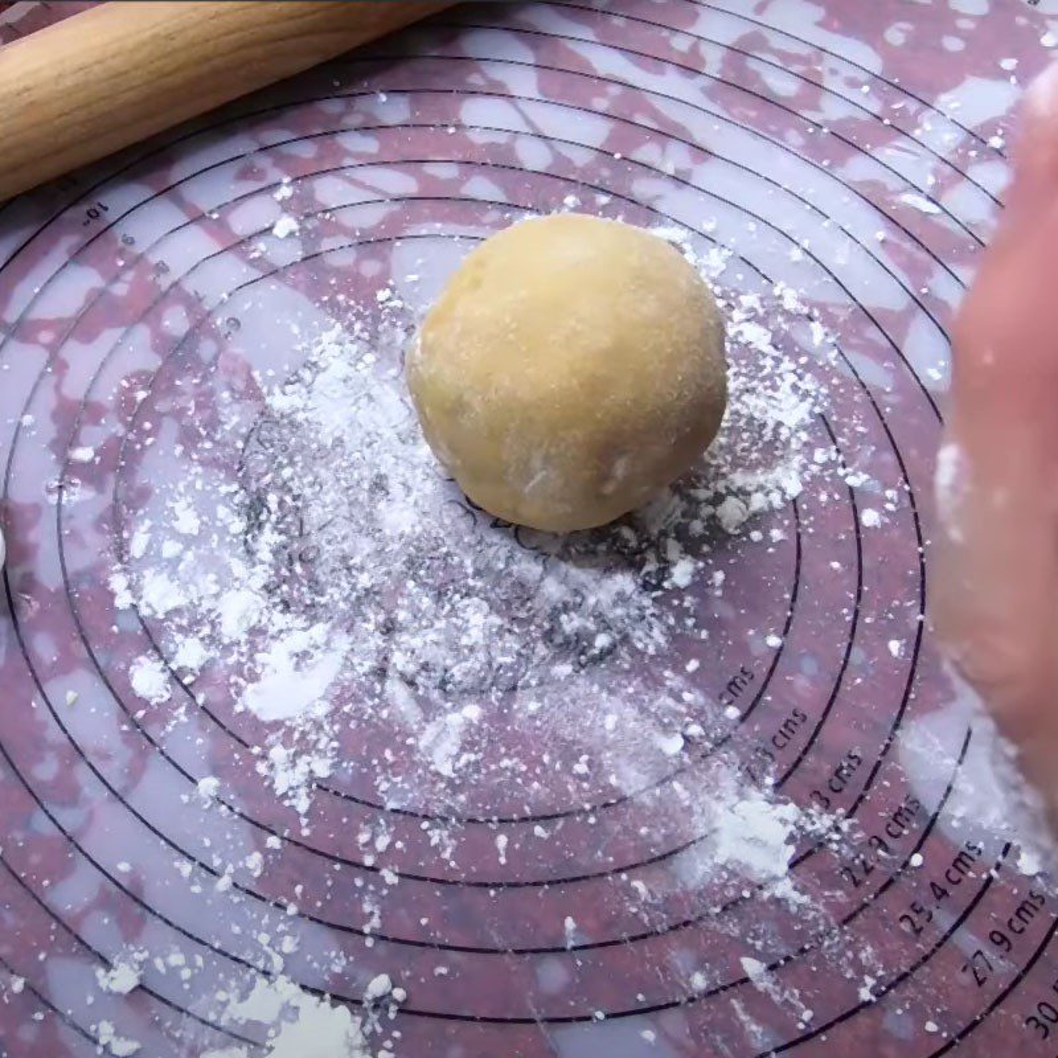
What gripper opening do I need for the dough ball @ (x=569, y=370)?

That'd be about 0.067 m.

